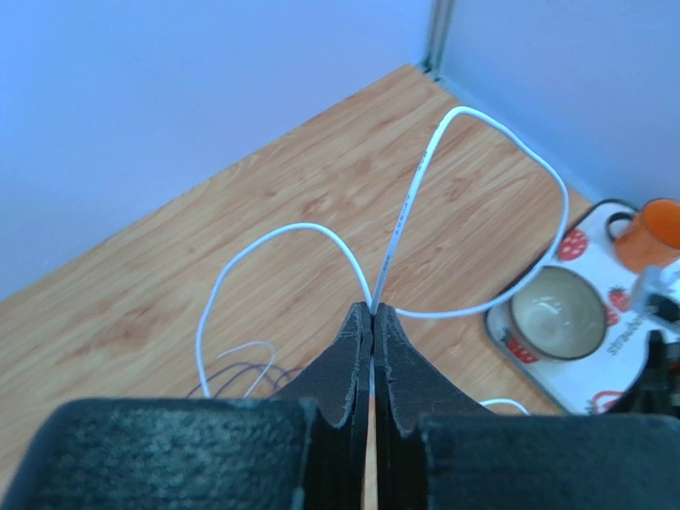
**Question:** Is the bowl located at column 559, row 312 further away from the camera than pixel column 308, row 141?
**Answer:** no

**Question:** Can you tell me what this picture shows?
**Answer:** A dark two-fingered gripper holds a looping pale cable above a wood-grain surface, with a patterned tray carrying an orange mug and a bowl off to the right.

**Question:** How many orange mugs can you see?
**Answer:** Just one

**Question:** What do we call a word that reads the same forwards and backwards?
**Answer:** It is called a palindrome.

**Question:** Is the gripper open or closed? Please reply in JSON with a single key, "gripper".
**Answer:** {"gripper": "closed"}

